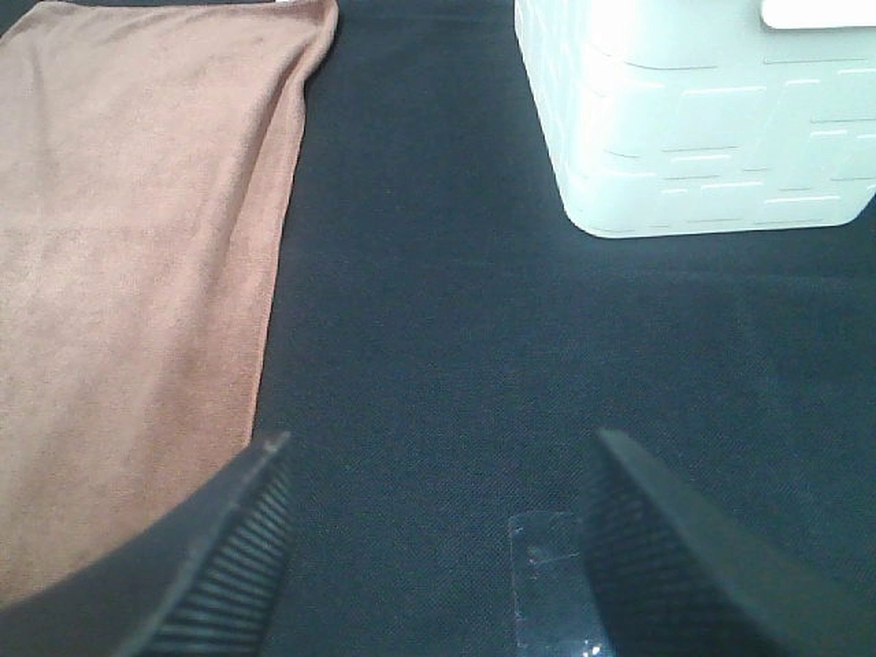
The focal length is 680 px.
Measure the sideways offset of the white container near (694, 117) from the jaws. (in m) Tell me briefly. Should be 0.137 metres to the right.
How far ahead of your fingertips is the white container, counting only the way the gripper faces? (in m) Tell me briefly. I'd say 0.260 metres.
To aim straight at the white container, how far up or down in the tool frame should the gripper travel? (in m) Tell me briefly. Move 0.036 metres up.
